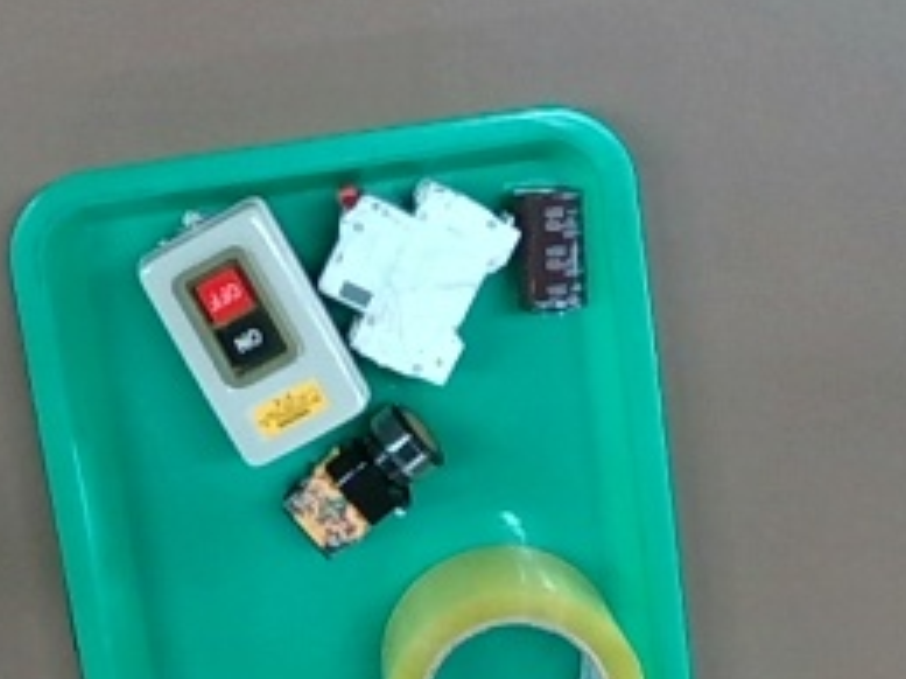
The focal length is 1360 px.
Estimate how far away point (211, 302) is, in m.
0.54
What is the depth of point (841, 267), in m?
0.60
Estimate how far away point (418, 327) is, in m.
0.57
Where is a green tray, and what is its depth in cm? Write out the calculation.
Pixel: (229, 642)
Opposite edges: (62, 548), (665, 462)
Span in the image = √((665 - 62)² + (548 - 462)²) = 609 px
Actual span ≈ 26.5 cm
Depth = focal length · actual span / span in the image = 1360 · 26.5 / 609 = 59.2 cm
